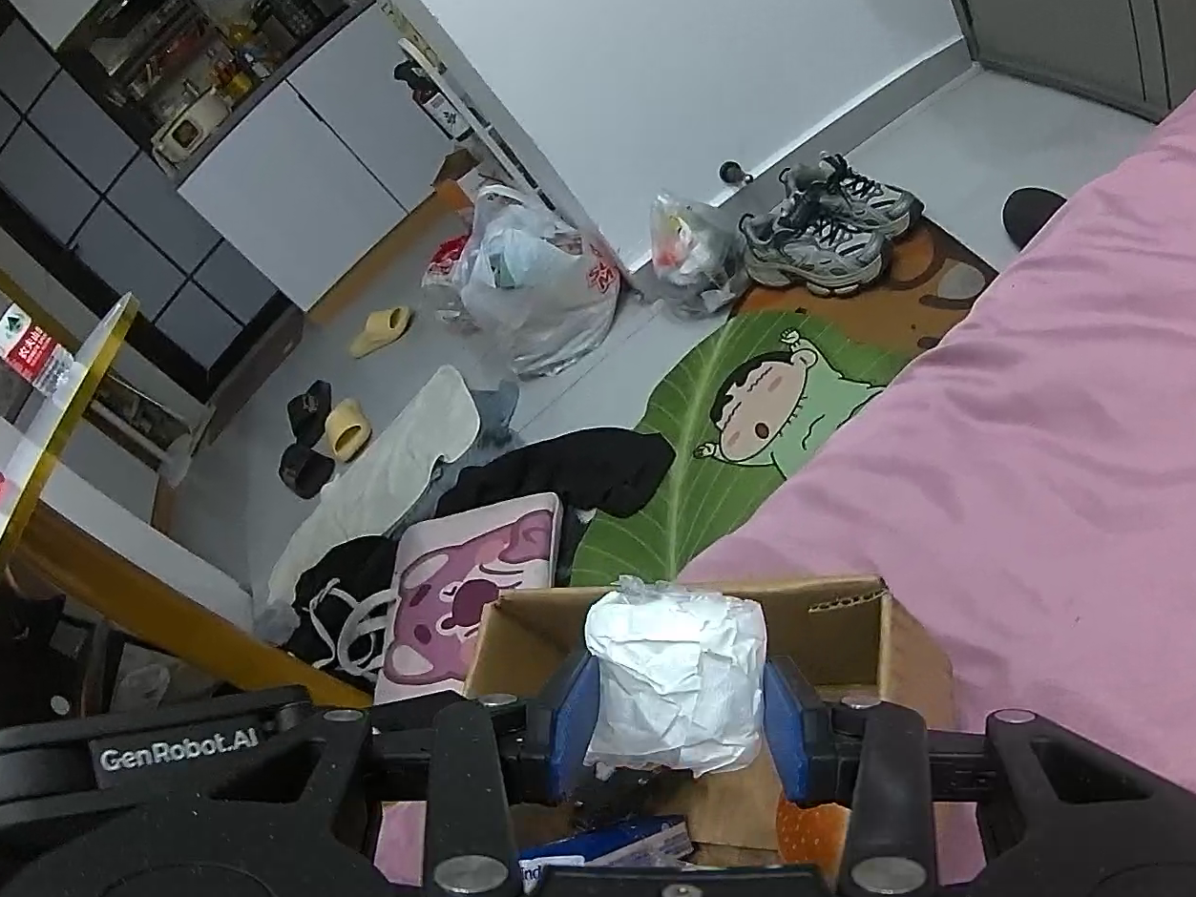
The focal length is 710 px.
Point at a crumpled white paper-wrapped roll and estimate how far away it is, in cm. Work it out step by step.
Position in the image: (677, 681)
Edge pixels: (674, 588), (676, 770)
Span in pixels = sqrt((676 - 674)^2 + (770 - 588)^2) = 182 px
Physical span ≈ 3.5 cm
Depth = focal length * physical span / span in pixels = 710 * 3.5 / 182 = 13.7 cm
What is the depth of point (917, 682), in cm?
20.8
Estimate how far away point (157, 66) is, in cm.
153.2
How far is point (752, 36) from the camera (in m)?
1.03
